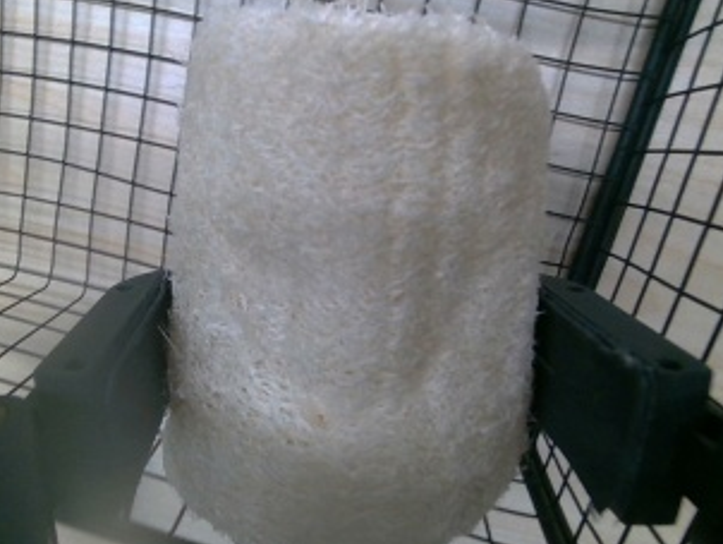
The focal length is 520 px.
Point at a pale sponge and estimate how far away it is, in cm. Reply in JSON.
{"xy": [357, 204], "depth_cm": 6.7}
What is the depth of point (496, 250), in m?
0.073
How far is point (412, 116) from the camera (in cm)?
6.5
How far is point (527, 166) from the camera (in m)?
0.073
